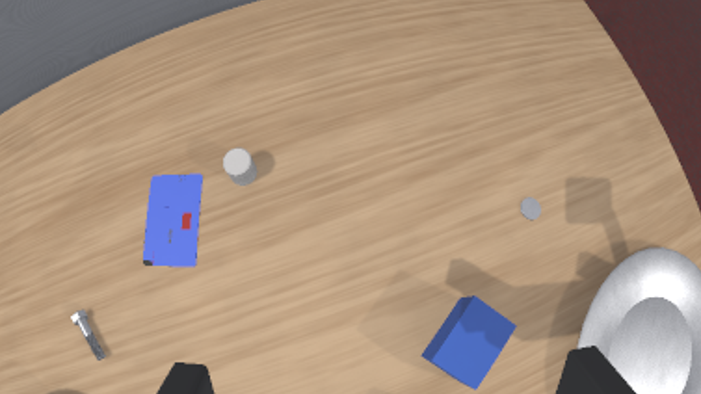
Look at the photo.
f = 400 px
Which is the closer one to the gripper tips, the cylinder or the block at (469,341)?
The block
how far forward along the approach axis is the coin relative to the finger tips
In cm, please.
25.6 cm
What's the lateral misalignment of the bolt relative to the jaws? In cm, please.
25.3 cm left
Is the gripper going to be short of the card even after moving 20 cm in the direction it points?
Yes
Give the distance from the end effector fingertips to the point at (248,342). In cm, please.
24.2 cm
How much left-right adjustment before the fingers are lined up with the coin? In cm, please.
15.9 cm right
